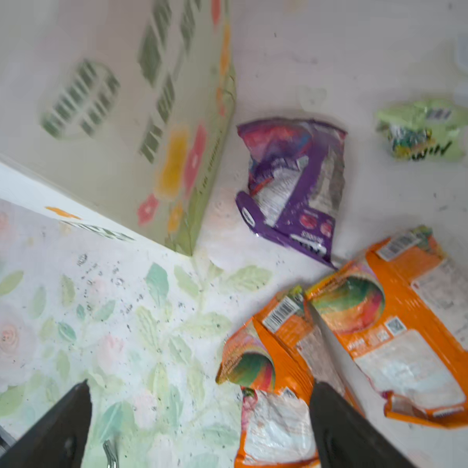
Q: If the arm reached for the image centre instead of the green packet at pixel x=422, y=125, which way would it be off from the green packet at pixel x=422, y=125, left or right?
A: left
Q: Seen from the camera, does reaching the green packet at pixel x=422, y=125 from its left put the hand between the purple packet at pixel x=287, y=205 and the green packet at pixel x=422, y=125?
A: yes
Q: Zoomed in at the top of this image and scrolling down, which of the green packet at pixel x=422, y=125 or the purple packet at pixel x=287, y=205 comes into view first?
A: the green packet
